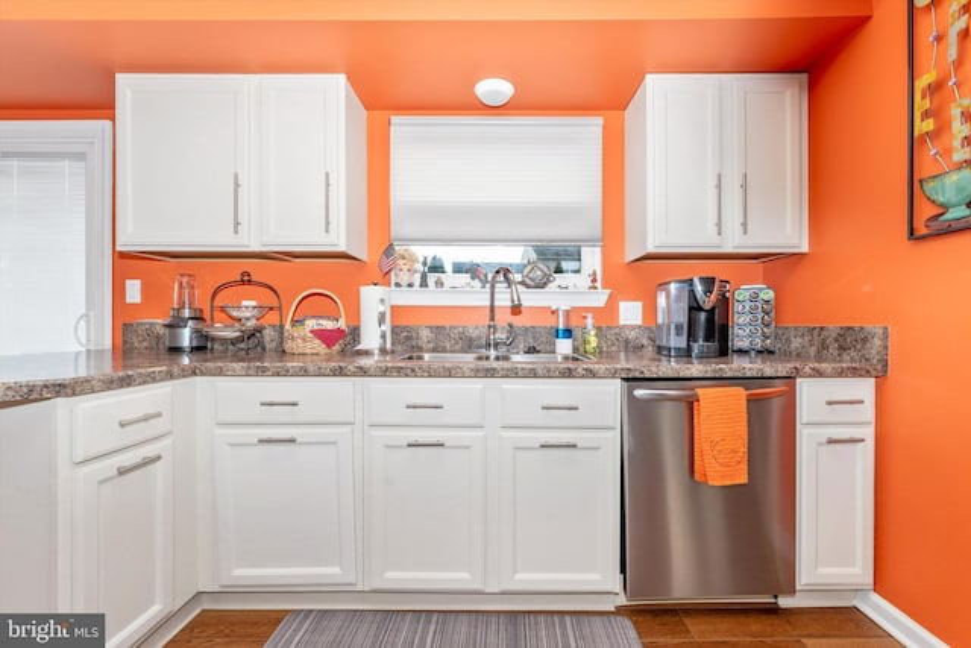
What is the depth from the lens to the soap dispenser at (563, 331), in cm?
239.8
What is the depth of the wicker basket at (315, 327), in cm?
234.0
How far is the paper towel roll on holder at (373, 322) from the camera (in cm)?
240.4
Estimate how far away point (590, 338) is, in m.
2.439
